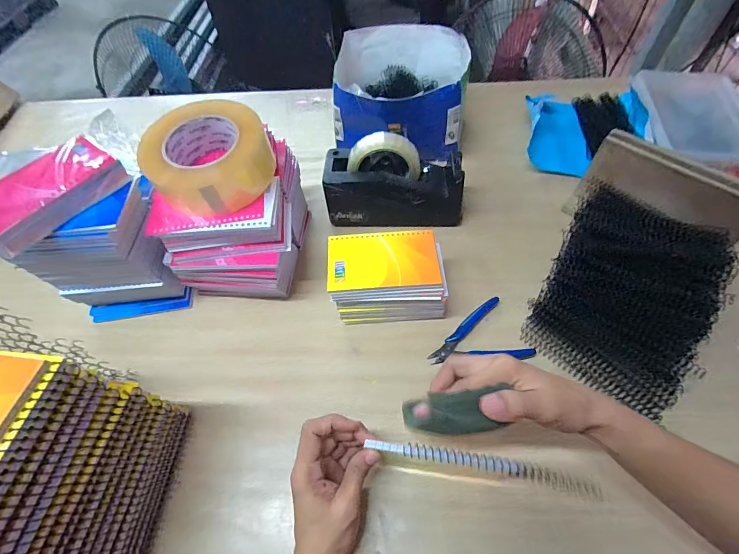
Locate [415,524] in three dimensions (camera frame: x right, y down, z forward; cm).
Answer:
(4.7, 25.2, 36.2)

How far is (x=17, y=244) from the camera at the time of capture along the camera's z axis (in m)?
0.36

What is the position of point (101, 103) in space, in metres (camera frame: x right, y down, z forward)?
(-0.725, -0.469, 0.962)

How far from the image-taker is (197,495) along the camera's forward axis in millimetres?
377

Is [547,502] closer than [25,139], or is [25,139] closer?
[547,502]

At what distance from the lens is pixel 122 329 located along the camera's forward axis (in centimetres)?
49.0

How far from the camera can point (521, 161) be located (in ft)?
2.08

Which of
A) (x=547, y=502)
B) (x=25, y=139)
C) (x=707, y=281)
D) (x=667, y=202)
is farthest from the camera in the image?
(x=25, y=139)

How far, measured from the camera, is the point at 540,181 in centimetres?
62.2

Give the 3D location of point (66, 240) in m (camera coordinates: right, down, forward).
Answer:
(-0.334, -0.040, 0.393)

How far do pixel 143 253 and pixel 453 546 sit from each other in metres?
0.48

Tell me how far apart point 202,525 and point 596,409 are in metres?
0.39

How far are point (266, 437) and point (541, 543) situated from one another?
0.31 meters

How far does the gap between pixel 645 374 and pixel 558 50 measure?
0.87 m

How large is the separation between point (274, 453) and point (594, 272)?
44.7 cm

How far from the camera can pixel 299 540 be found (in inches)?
12.08

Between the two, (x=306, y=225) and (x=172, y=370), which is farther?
(x=306, y=225)

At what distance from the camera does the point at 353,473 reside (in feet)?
1.08

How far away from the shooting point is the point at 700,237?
1.449 ft

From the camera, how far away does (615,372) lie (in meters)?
0.43

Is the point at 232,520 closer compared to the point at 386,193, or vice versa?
the point at 232,520

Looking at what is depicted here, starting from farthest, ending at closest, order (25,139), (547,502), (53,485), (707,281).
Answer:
1. (25,139)
2. (707,281)
3. (547,502)
4. (53,485)

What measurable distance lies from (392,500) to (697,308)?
1.332ft
